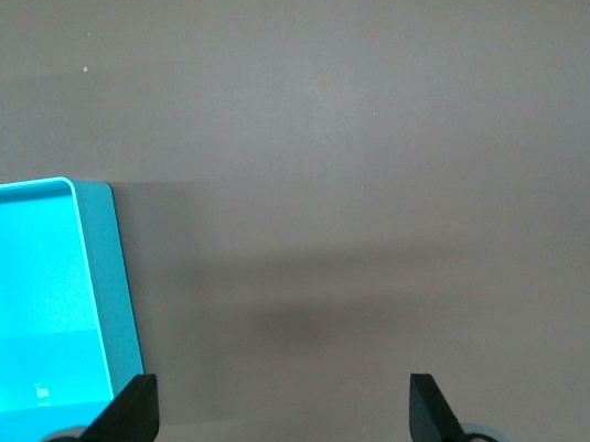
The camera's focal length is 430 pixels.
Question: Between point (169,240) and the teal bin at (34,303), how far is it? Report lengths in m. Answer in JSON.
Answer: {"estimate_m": 0.208}

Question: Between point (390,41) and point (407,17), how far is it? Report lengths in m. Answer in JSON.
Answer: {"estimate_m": 0.035}

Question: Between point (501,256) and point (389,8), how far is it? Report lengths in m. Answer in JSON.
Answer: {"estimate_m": 0.348}

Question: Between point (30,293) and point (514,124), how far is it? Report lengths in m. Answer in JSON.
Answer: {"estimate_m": 0.678}

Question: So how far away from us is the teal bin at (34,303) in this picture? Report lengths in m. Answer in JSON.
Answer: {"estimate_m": 0.592}

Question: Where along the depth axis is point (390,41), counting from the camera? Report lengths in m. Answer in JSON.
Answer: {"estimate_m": 0.523}

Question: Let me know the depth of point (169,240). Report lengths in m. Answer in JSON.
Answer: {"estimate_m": 0.572}

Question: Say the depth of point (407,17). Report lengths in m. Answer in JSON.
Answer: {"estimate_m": 0.518}

